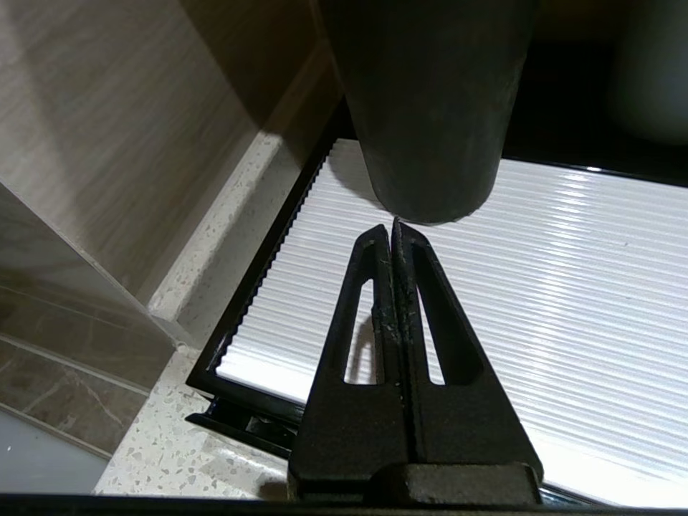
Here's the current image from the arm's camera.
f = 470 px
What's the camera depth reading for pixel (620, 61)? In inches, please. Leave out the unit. 8.6
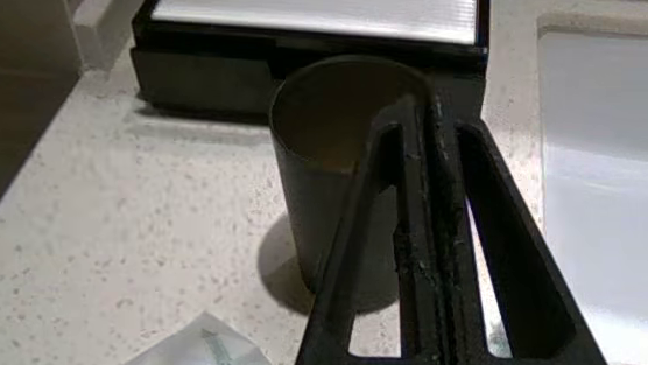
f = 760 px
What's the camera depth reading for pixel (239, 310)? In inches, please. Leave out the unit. 15.3
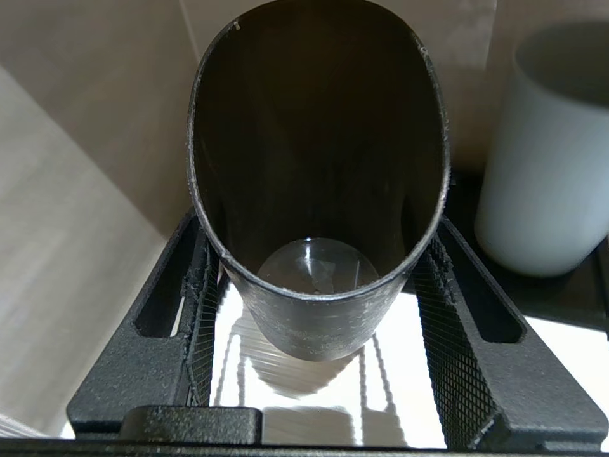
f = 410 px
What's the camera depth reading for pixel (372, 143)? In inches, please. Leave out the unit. 3.9
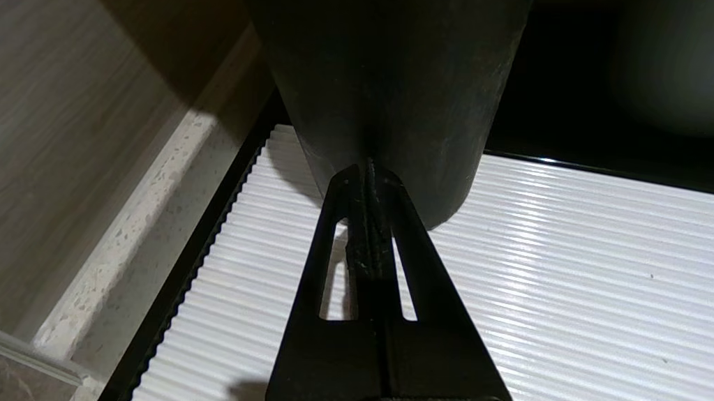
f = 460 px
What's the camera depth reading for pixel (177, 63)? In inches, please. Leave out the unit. 9.0
